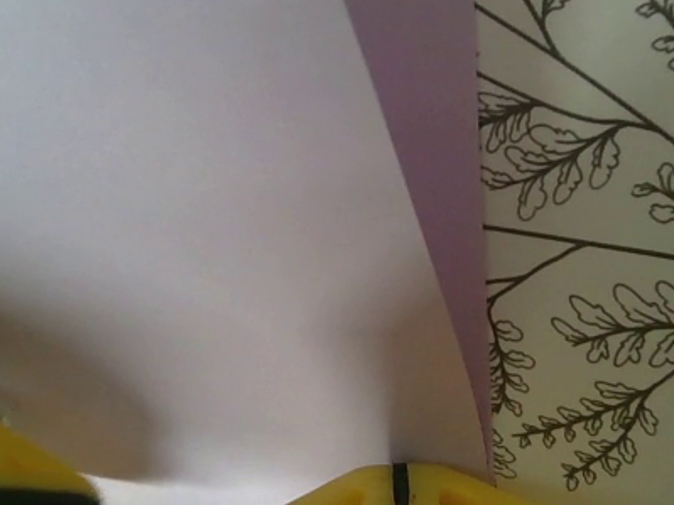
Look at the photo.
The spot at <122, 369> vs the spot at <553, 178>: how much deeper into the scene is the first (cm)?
By about 4.6 cm.
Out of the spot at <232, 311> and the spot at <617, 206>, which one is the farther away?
It's the spot at <232, 311>.
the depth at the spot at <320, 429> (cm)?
I'd estimate 9.9 cm.
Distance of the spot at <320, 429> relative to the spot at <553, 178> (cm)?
Just about 5.1 cm.
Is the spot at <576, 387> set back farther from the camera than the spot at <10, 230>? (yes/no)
No
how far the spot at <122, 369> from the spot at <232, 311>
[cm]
approx 3.0 cm
